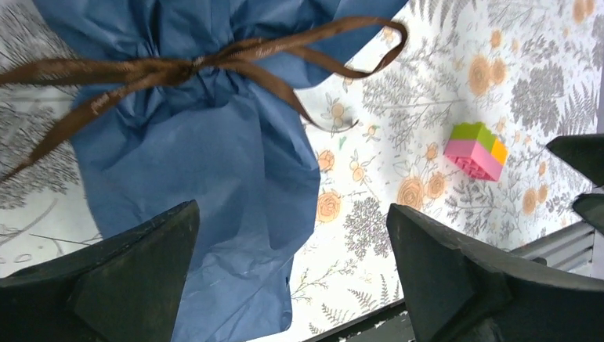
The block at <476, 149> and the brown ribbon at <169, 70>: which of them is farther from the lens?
the block
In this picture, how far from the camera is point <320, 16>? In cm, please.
20.3 cm
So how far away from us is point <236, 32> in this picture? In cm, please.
18.5 cm
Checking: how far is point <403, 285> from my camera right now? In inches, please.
5.3 in
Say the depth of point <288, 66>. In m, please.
0.199 m
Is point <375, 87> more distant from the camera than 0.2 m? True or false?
true
